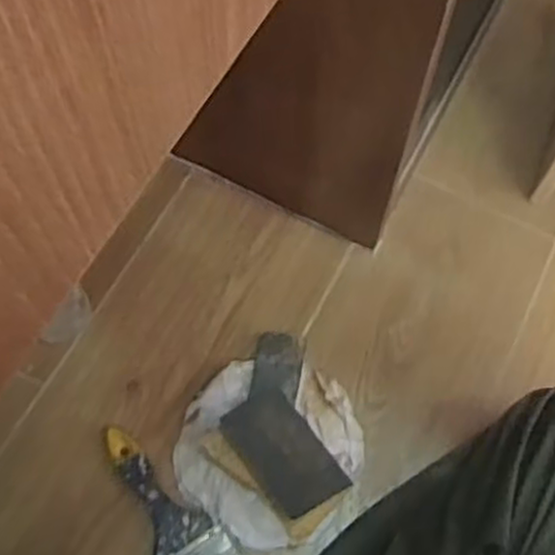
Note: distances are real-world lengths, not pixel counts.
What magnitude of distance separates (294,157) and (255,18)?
1.767 ft

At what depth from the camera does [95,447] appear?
0.75 metres

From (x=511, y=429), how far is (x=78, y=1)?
0.61 metres

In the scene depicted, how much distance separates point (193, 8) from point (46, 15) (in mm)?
56

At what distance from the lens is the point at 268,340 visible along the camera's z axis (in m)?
0.78

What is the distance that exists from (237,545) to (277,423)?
114 millimetres

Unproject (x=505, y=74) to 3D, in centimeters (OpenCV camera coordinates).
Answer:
(29.3, -26.2, 97.3)

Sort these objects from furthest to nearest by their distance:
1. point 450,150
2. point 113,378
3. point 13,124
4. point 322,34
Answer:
1. point 450,150
2. point 113,378
3. point 322,34
4. point 13,124

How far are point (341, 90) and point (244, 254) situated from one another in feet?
0.88

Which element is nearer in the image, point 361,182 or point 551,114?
point 361,182

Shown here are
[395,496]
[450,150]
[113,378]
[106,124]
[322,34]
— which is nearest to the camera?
[106,124]

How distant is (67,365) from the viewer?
0.77m

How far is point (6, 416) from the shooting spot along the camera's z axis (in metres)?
0.74

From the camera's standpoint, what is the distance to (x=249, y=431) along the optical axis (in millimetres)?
725

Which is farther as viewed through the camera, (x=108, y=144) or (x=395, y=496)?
(x=395, y=496)

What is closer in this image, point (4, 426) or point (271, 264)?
point (4, 426)

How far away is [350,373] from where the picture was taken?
78.1 cm

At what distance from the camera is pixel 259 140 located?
0.77m

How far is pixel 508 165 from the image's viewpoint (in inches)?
36.14

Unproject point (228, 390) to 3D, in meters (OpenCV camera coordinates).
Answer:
(-0.048, 0.110, 0.751)

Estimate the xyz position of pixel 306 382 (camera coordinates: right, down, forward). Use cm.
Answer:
(2.9, 10.5, 76.7)

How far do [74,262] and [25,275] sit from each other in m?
0.02

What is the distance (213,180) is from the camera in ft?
2.86
